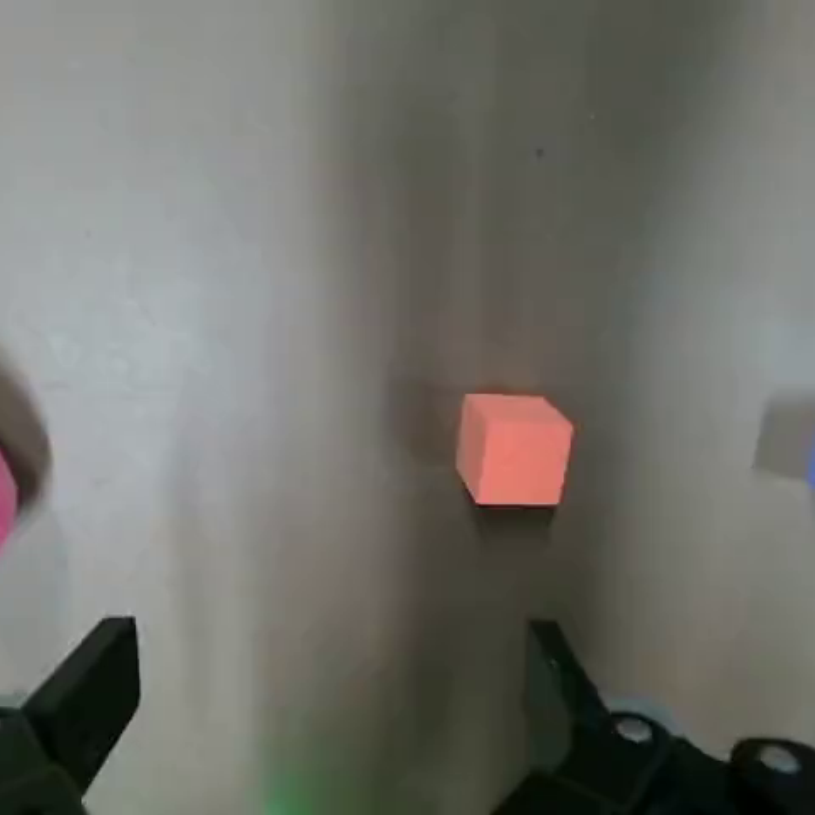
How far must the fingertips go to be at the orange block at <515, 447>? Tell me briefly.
Distance from the claw tips to the orange block at <515, 447> is estimated at 303 mm.
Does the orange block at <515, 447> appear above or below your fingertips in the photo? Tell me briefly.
The orange block at <515, 447> appears above the fingertips in the photo.
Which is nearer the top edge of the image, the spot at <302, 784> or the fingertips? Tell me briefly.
The fingertips are closer to the top edge than the spot at <302, 784>.
